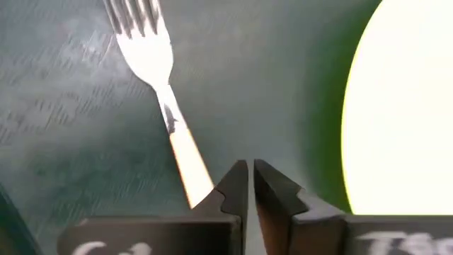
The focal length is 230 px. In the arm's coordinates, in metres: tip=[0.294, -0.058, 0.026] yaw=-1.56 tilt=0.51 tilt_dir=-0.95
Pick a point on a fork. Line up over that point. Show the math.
Fork: at (134, 14)
Spot straight below the gripper: (225, 159)
Error right in the image ≈ -0.048 m
Error up in the image ≈ 0.077 m
Image right, in the arm's axes = (cos(yaw), sin(yaw)) = (cos(-1.56), sin(-1.56)) = (0.011, -1.000)
Image up, in the arm's axes = (-sin(yaw), cos(yaw)) = (1.000, 0.011)
Move = error right * image right + error up * image up = -0.048 * (0.011, -1.000) + 0.077 * (1.000, 0.011) = (0.076, 0.049) m
Goal = tip + move = (0.294, -0.058) + (0.076, 0.049) = (0.370, -0.009) m
Distance to move = sqrt(0.076^2 + 0.049^2) = 0.090 m
Lined up to begin with (within 0.02 m)? 0.090 >= 0.02, so no
